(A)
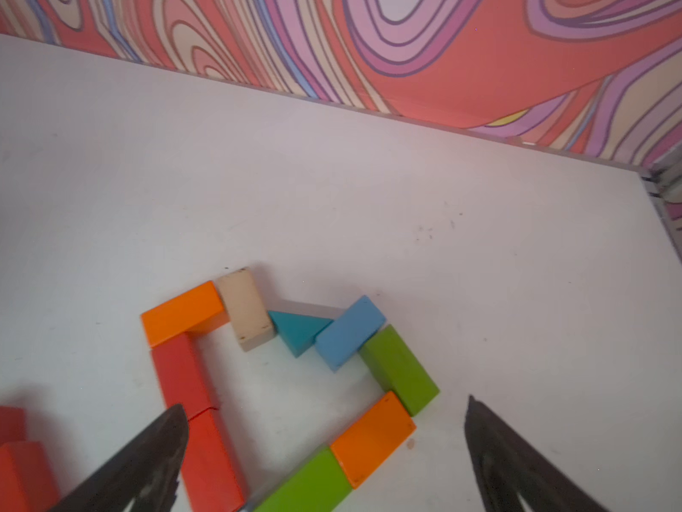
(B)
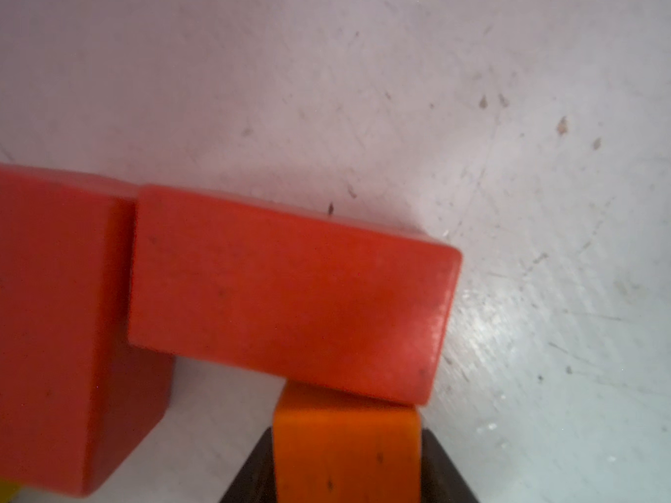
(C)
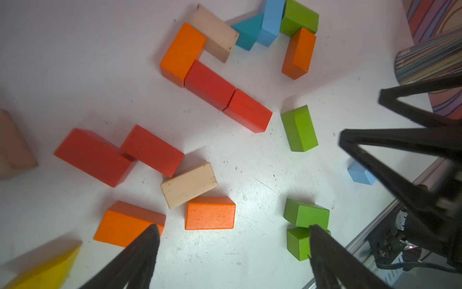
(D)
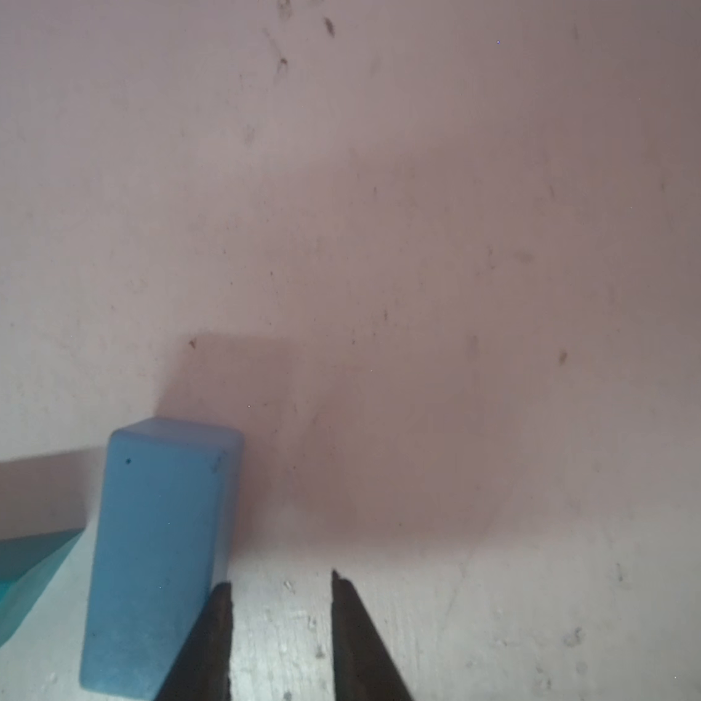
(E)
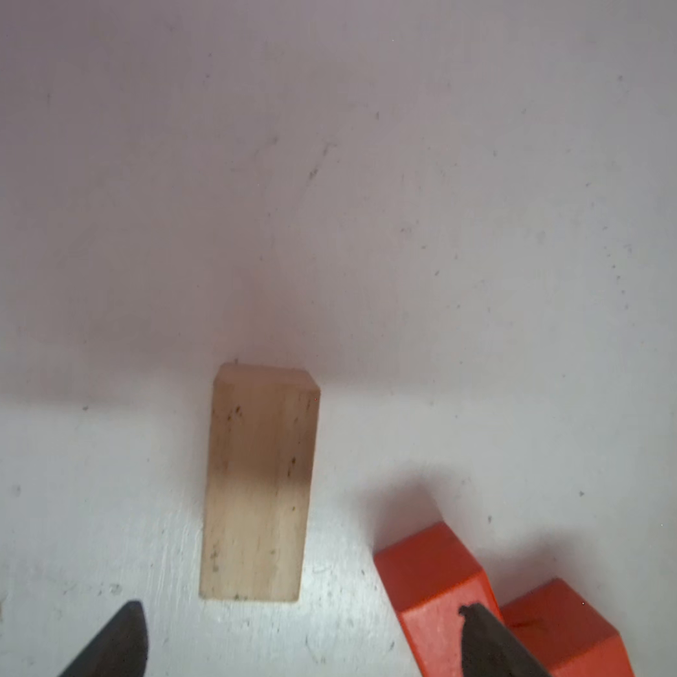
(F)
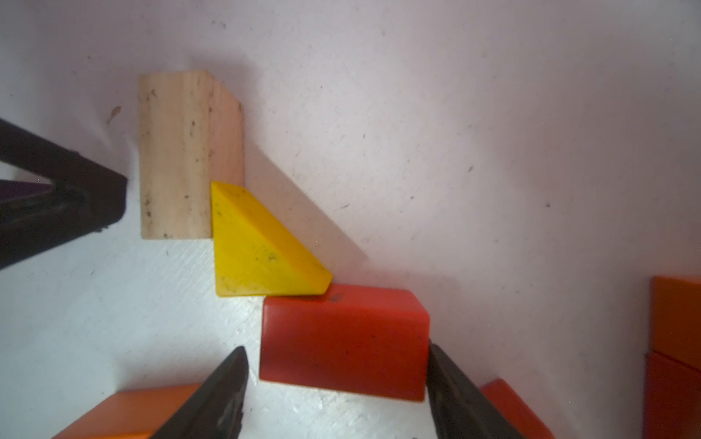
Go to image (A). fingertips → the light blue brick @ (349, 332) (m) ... 0.144
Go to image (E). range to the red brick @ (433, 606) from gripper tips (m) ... 0.057
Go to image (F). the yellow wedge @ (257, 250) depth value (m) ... 0.090
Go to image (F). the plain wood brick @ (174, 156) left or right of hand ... left
